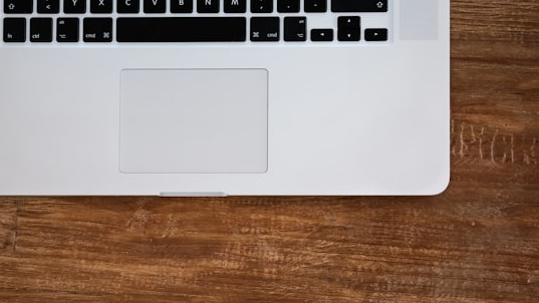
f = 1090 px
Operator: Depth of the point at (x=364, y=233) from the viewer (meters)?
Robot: Close to 0.800 meters.
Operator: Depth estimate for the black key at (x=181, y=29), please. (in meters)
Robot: It's 0.778 meters away.
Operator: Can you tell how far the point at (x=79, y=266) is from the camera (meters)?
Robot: About 0.806 meters from the camera.
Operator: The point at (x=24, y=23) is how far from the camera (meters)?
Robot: Somewhere near 0.782 meters.
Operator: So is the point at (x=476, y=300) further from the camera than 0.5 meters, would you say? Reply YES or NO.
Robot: YES.
